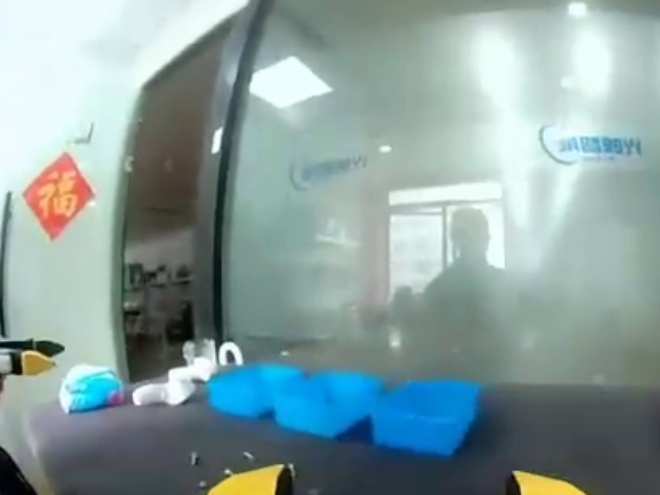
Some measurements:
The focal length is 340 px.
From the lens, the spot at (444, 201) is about 0.723 metres away.
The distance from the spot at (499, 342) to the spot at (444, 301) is 0.148 metres.
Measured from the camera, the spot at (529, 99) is 0.639 metres away.
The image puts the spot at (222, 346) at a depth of 1.002 metres.
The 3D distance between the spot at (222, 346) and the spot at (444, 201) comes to 0.763 metres.
